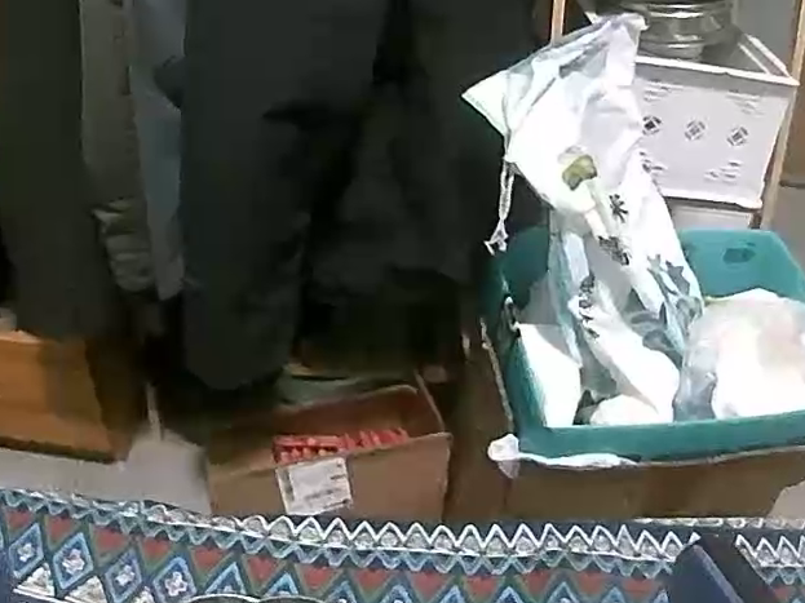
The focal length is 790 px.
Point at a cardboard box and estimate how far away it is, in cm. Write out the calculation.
Position in the image: (394, 479)
Endpoints: (207, 451), (449, 451)
Size in pixels = 449 - 207 = 242 px
Real size ≈ 28.9 cm
Distance from the camera = focal length × real size / size in pixels = 790 × 28.9 / 242 = 94.3 cm
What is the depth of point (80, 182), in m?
0.657
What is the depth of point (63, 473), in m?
1.014
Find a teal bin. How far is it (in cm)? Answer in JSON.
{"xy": [731, 264], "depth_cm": 82.5}
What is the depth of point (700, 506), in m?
0.692
